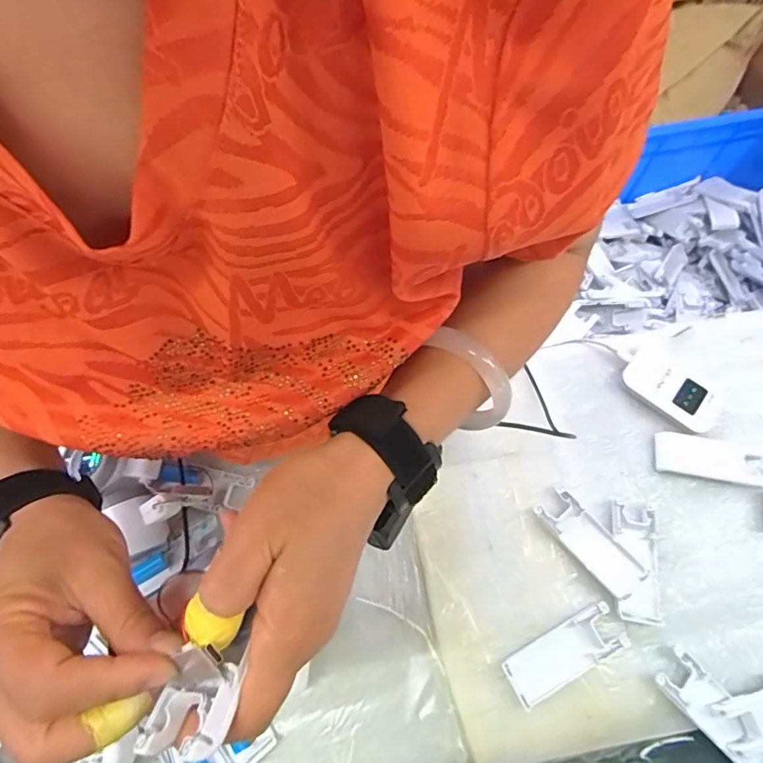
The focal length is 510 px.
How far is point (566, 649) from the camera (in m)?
0.431
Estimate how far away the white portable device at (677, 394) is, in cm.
53.5
